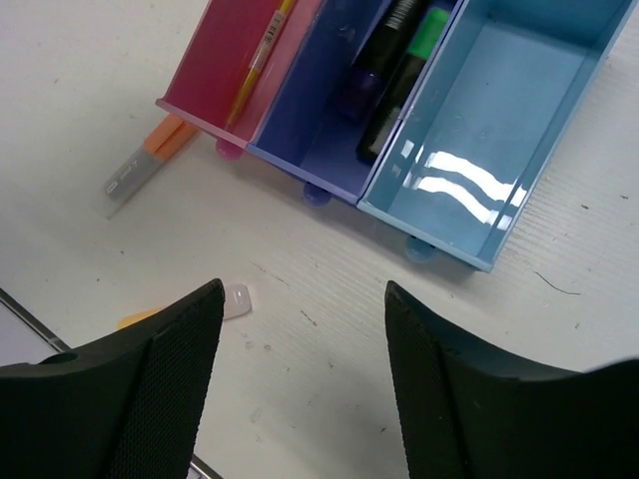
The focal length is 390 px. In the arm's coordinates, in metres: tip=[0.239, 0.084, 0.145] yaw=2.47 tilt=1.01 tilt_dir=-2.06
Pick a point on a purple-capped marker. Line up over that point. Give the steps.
Purple-capped marker: pixel (359, 85)
Where the gripper would land: (363, 287)
Error right in the picture ≈ 0.002 m
Error up in the picture ≈ 0.139 m
Picture right, in the arm's axes = (cos(yaw), sin(yaw)) = (cos(2.47), sin(2.47)) = (-0.783, 0.622)
Picture up, in the arm's axes = (-sin(yaw), cos(yaw)) = (-0.622, -0.783)
Move = error right · picture right + error up · picture up = 0.002 · (-0.783, 0.622) + 0.139 · (-0.622, -0.783) = (-0.088, -0.108) m
Goal = tip + move = (0.239, 0.084) + (-0.088, -0.108) = (0.151, -0.024) m
Length of the move = √((-0.088)² + (-0.108)²) = 0.139 m
Already lined up (within 0.02 m)? 0.139 ≥ 0.02, so no
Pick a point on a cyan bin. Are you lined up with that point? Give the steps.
Cyan bin: pixel (489, 110)
Where the gripper would land: (363, 287)
Error right in the picture ≈ 0.086 m
Error up in the picture ≈ 0.118 m
Picture right, in the arm's axes = (cos(yaw), sin(yaw)) = (cos(2.47), sin(2.47)) = (-0.783, 0.622)
Picture up, in the arm's axes = (-sin(yaw), cos(yaw)) = (-0.622, -0.783)
Move = error right · picture right + error up · picture up = 0.086 · (-0.783, 0.622) + 0.118 · (-0.622, -0.783) = (-0.141, -0.039) m
Goal = tip + move = (0.239, 0.084) + (-0.141, -0.039) = (0.098, 0.045) m
Length of the move = √((-0.141)² + (-0.039)²) = 0.146 m
Lined up (within 0.02 m)? 0.146 ≥ 0.02, so no
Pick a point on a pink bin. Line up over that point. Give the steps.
Pink bin: pixel (215, 60)
Where the gripper would land: (363, 287)
Error right in the picture ≈ -0.095 m
Error up in the picture ≈ 0.156 m
Picture right, in the arm's axes = (cos(yaw), sin(yaw)) = (cos(2.47), sin(2.47)) = (-0.783, 0.622)
Picture up, in the arm's axes = (-sin(yaw), cos(yaw)) = (-0.622, -0.783)
Move = error right · picture right + error up · picture up = -0.095 · (-0.783, 0.622) + 0.156 · (-0.622, -0.783) = (-0.023, -0.181) m
Goal = tip + move = (0.239, 0.084) + (-0.023, -0.181) = (0.216, -0.097) m
Length of the move = √((-0.023)² + (-0.181)²) = 0.182 m
Already lined up (within 0.02 m)? 0.182 ≥ 0.02, so no
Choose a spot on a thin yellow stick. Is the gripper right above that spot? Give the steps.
Thin yellow stick: pixel (258, 55)
Where the gripper would land: (363, 287)
Error right in the picture ≈ -0.079 m
Error up in the picture ≈ 0.178 m
Picture right, in the arm's axes = (cos(yaw), sin(yaw)) = (cos(2.47), sin(2.47)) = (-0.783, 0.622)
Picture up, in the arm's axes = (-sin(yaw), cos(yaw)) = (-0.622, -0.783)
Move = error right · picture right + error up · picture up = -0.079 · (-0.783, 0.622) + 0.178 · (-0.622, -0.783) = (-0.049, -0.189) m
Goal = tip + move = (0.239, 0.084) + (-0.049, -0.189) = (0.190, -0.105) m
Length of the move = √((-0.049)² + (-0.189)²) = 0.195 m
Lined up (within 0.02 m)? 0.195 ≥ 0.02, so no
